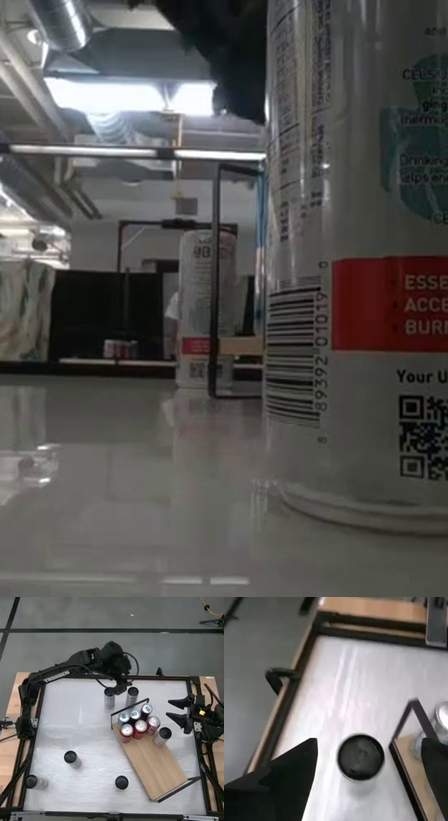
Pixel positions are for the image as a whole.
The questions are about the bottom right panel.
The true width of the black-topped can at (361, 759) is fifty-two millimetres.
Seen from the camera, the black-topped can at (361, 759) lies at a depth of two hundred twenty-six millimetres.
